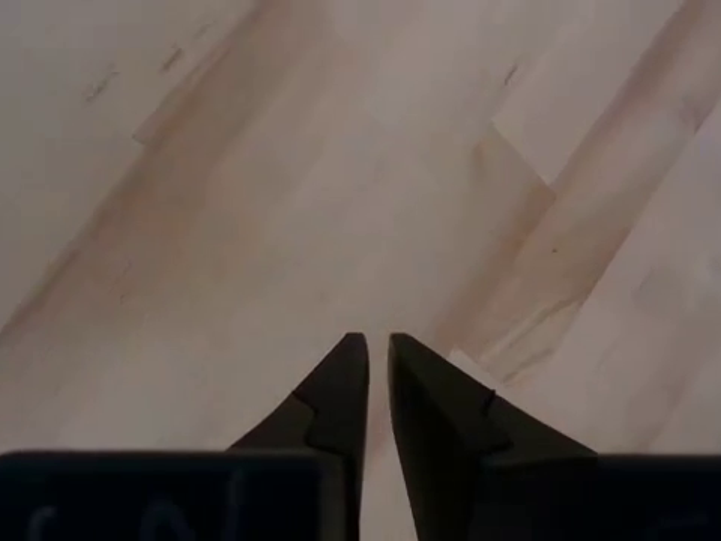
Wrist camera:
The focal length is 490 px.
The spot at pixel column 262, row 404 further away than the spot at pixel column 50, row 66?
yes

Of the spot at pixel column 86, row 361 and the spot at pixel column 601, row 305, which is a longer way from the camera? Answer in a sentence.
The farther one is the spot at pixel column 601, row 305.

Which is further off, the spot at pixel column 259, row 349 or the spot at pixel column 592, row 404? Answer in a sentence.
The farther one is the spot at pixel column 592, row 404.

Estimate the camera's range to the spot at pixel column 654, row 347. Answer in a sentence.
It's roughly 10.0in from the lens.

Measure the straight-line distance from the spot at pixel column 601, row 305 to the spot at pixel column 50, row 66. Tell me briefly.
About 9.4in, straight-line.

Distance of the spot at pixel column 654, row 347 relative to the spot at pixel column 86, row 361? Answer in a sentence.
I'd say 10.2in.

